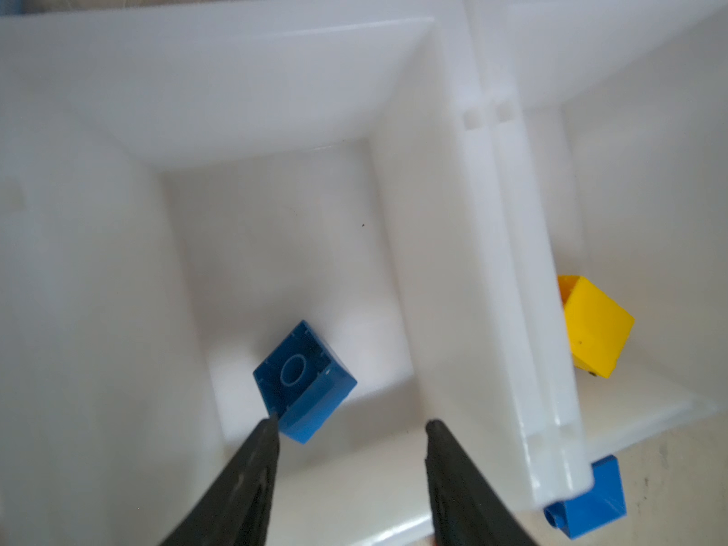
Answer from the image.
Operator: The blue lego at (306, 383): how far in front of the fingers, along the direction the hand points?
A) 34 mm
B) 13 mm
C) 8 mm
D) 21 mm
Robot: A) 34 mm
Operator: How should I move, left or right, to get my gripper in line with the blue lego at (306, 383)?
A) right
B) left
Robot: B) left
